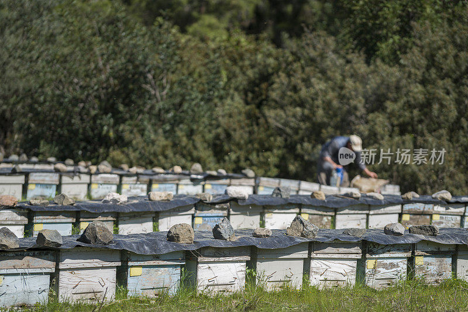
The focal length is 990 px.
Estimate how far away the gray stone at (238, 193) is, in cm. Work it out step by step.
Endpoints: (225, 190), (249, 193)
Real span ≈ 37.9 cm
Span in pixels = √((249 - 225)² + (193 - 190)²) = 24 px
Depth = focal length × real span / span in pixels = 990 × 37.9 / 24 = 1563.4 cm
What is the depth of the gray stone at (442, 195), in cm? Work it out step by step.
Endpoints: (432, 194), (451, 197)
Real span ≈ 33.9 cm
Span in pixels = √((451 - 432)² + (197 - 194)²) = 19 px
Depth = focal length × real span / span in pixels = 990 × 33.9 / 19 = 1766.4 cm
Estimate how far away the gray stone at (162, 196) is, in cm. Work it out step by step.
Endpoints: (148, 196), (173, 196)
Real span ≈ 38.3 cm
Span in pixels = 173 - 148 = 25 px
Depth = focal length × real span / span in pixels = 990 × 38.3 / 25 = 1516.7 cm
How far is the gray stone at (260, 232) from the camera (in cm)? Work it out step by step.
Endpoints: (252, 233), (272, 233)
Real span ≈ 22.0 cm
Span in pixels = 272 - 252 = 20 px
Depth = focal length × real span / span in pixels = 990 × 22.0 / 20 = 1089.0 cm
